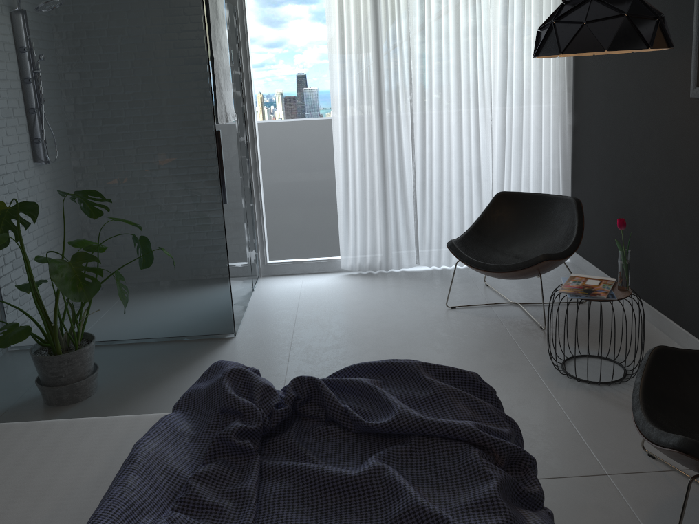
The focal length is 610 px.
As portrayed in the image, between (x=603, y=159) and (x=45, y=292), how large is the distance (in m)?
3.72

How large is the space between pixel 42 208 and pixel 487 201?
3.14 metres

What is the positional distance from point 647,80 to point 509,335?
168 centimetres

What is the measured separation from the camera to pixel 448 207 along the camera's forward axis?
4766 mm

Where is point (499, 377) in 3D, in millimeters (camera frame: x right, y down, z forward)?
(757, 579, 3139)

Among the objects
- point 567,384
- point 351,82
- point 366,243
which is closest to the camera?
point 567,384

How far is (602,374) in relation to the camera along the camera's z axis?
3105 mm

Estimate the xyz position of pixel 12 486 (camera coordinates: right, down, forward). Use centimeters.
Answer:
(-95, 63, 178)

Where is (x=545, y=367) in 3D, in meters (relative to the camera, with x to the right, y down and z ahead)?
(1.01, 0.54, 3.21)

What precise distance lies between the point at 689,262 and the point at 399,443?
232 centimetres

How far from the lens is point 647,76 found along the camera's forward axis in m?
3.42

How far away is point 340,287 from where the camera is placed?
461cm

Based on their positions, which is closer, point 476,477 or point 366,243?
point 476,477

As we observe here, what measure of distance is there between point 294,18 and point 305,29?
122 mm

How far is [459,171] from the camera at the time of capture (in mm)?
4660

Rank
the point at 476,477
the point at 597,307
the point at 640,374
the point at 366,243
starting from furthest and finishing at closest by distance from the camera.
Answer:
the point at 366,243 → the point at 597,307 → the point at 640,374 → the point at 476,477

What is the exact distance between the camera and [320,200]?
15.9ft

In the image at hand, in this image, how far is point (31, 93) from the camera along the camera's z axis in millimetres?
3379

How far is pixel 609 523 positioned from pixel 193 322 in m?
2.53

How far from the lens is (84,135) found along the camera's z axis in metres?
3.45

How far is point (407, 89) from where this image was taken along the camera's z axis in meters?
4.51

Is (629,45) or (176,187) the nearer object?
(629,45)
